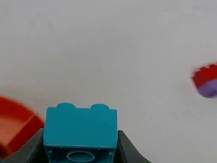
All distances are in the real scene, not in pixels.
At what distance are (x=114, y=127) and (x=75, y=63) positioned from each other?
0.987 feet

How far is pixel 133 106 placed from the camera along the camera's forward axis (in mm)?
414

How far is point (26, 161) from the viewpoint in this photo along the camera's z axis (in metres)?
0.097

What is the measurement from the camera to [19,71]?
1.307ft

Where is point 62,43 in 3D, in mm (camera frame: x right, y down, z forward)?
(-65, -54, 427)

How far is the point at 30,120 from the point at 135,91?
6.99 inches

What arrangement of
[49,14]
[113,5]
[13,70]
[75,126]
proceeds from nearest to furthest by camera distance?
[75,126]
[13,70]
[49,14]
[113,5]

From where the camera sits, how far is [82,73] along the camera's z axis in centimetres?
41.6

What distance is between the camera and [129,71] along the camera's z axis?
43.2 centimetres

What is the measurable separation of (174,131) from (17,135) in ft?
0.730

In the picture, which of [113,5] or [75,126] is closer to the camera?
[75,126]

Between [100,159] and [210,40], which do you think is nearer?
[100,159]

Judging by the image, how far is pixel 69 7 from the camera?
0.451 meters

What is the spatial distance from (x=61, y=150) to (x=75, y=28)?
331 mm

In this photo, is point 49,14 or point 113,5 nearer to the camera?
point 49,14

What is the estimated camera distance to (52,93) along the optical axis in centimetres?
39.7

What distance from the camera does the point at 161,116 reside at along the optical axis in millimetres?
417

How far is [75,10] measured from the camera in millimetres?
451

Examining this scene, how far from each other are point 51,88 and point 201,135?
218mm

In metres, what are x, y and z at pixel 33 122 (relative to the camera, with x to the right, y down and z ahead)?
(-0.074, 0.041, 0.292)

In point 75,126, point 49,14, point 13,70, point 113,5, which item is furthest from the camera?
point 113,5

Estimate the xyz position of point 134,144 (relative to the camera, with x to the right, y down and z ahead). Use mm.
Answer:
(34, 84, 395)

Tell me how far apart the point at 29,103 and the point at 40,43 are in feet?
0.297
